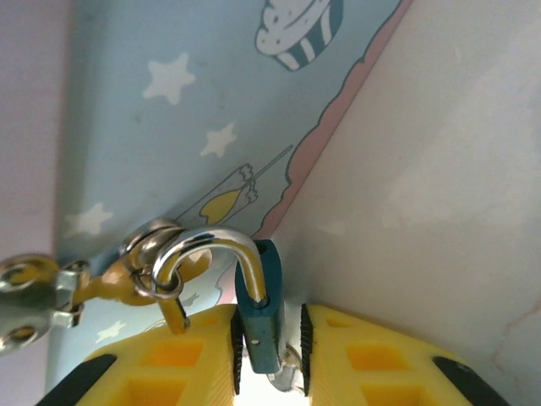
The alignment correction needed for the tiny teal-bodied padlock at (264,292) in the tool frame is 0.002 m left and 0.020 m up.
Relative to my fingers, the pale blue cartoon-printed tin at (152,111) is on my left.
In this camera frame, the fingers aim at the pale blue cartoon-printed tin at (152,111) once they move up.
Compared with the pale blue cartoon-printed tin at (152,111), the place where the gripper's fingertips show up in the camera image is lower.
